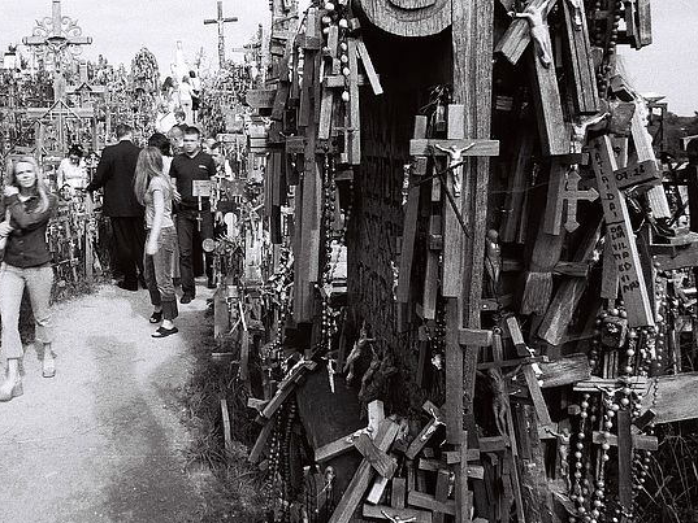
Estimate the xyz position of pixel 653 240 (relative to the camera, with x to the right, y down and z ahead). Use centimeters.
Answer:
(126, -9, 314)

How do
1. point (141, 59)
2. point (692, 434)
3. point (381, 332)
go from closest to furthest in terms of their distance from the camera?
point (381, 332), point (692, 434), point (141, 59)

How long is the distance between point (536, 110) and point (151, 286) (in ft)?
21.7

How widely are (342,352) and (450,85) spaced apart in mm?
1987

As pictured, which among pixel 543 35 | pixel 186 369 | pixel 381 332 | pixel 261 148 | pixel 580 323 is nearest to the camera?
pixel 543 35

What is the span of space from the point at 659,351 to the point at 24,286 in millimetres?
3876

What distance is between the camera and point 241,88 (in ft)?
43.9

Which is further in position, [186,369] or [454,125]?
[186,369]

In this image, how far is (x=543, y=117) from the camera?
2.31 metres

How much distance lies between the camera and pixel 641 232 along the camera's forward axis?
271 centimetres

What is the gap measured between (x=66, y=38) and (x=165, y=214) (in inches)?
432

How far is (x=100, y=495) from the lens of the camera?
512 centimetres

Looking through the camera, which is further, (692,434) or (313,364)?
(692,434)

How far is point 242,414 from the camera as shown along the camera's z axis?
20.4 feet

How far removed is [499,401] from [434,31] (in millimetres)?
1278

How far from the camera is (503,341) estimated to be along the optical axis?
2626 mm

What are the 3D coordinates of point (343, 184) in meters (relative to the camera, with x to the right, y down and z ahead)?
(-0.03, -0.41, 3.78)

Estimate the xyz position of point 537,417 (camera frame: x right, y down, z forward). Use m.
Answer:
(0.63, 0.53, 2.55)

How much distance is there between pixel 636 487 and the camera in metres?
3.41

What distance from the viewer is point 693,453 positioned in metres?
4.96

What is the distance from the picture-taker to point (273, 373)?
15.8 ft

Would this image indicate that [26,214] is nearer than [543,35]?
No

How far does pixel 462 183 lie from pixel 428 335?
0.60 meters
